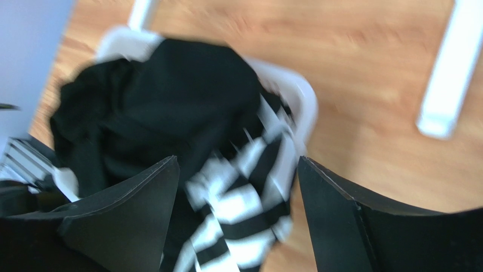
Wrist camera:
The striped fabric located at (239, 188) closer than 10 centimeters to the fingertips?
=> yes
